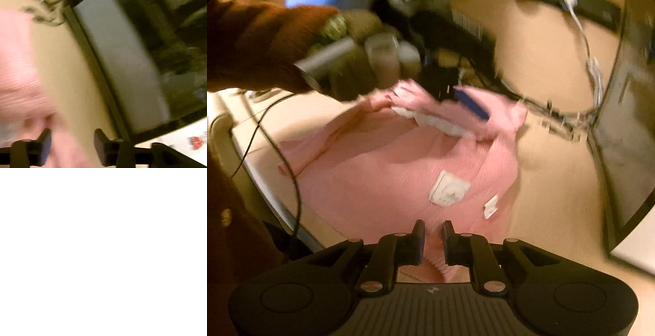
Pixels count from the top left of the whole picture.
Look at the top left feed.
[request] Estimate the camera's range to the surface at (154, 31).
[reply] 32.8 cm.
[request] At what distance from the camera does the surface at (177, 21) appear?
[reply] 30.8 cm.
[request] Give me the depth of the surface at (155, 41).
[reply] 32.6 cm.
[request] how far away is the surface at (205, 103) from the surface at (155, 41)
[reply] 15.1 cm.
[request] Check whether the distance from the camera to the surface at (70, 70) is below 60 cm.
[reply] Yes.
